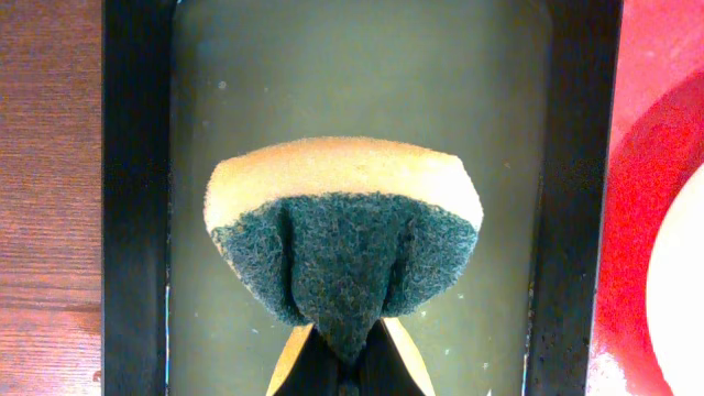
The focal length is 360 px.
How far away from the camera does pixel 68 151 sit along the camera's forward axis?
0.602 feet

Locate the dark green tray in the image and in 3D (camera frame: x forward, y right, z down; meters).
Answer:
(134, 198), at (0.153, -0.094, 0.000)

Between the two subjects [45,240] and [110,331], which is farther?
[45,240]

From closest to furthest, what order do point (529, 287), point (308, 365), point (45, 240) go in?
point (308, 365), point (529, 287), point (45, 240)

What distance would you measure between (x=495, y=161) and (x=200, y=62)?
0.146m

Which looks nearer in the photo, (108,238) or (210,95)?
(108,238)

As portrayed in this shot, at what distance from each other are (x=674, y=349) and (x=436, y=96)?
15.3 centimetres

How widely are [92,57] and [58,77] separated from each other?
0.070 ft

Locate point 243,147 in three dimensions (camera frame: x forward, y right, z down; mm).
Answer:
(171, -53, -24)

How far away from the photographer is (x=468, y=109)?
0.533ft

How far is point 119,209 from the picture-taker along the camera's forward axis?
0.476 feet

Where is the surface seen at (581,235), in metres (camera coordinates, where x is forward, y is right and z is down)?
(0.136, 0.087, 0.014)

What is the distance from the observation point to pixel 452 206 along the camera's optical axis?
6.8 cm

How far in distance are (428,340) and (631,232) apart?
106mm

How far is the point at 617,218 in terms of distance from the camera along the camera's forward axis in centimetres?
16.2

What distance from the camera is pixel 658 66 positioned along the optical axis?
15.7cm

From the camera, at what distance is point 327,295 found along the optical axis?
0.072 metres

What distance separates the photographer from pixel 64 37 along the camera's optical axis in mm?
181
